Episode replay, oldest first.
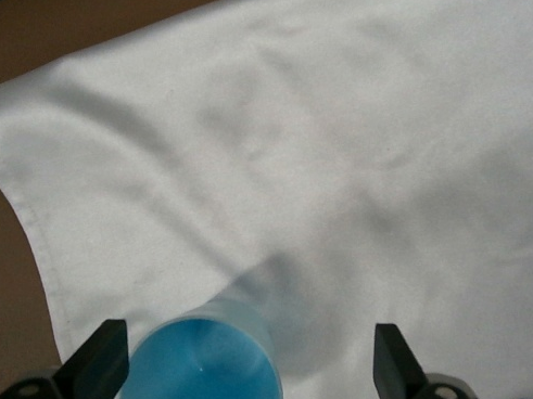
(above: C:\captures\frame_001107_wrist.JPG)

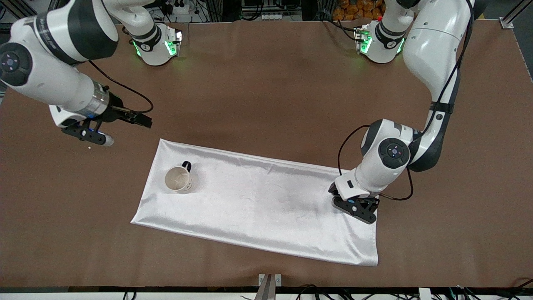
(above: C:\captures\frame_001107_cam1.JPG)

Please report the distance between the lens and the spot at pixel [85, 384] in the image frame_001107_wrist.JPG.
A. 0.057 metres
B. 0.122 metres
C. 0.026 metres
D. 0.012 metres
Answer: B. 0.122 metres
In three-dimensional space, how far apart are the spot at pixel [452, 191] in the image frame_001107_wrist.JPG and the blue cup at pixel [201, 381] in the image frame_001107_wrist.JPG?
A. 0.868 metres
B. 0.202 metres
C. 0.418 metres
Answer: B. 0.202 metres
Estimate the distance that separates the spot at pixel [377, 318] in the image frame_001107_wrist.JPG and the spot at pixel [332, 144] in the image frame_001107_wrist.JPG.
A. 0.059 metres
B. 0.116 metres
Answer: B. 0.116 metres
